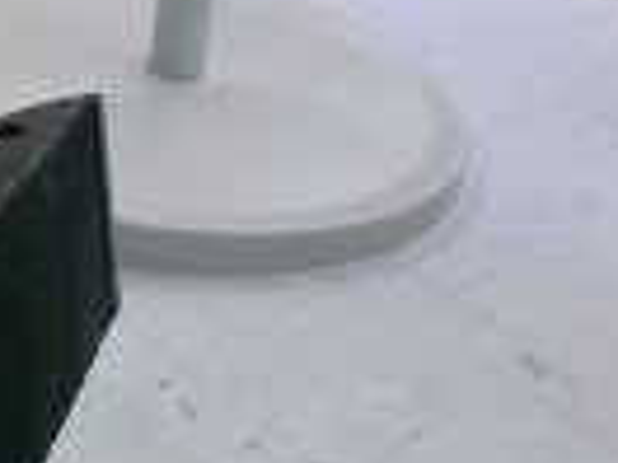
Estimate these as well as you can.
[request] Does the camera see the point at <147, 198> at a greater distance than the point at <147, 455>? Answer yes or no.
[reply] yes
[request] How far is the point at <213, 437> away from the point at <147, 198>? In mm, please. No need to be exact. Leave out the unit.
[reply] 76
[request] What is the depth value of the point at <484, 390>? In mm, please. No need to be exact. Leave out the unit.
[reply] 253
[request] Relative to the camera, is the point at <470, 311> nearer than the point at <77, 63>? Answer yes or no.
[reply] yes
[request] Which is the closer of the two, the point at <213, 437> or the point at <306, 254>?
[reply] point at <213, 437>
